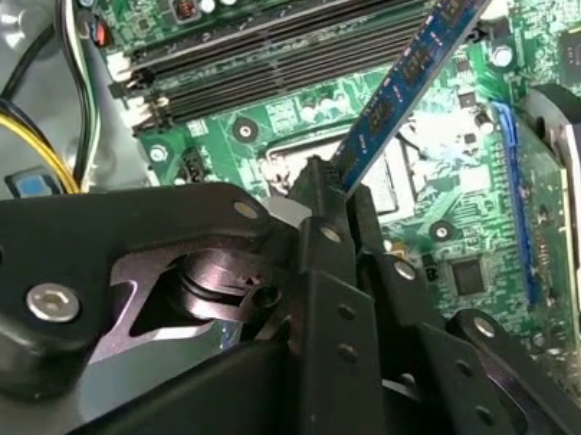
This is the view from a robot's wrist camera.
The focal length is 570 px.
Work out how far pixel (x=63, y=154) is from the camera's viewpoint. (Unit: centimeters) 28.6 centimeters
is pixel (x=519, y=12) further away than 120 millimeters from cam yes
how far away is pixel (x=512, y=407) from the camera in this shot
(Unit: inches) 4.2 inches
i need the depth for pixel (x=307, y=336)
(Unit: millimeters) 85 millimeters
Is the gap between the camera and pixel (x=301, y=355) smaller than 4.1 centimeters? no
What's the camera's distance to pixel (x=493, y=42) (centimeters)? 23.5 centimeters
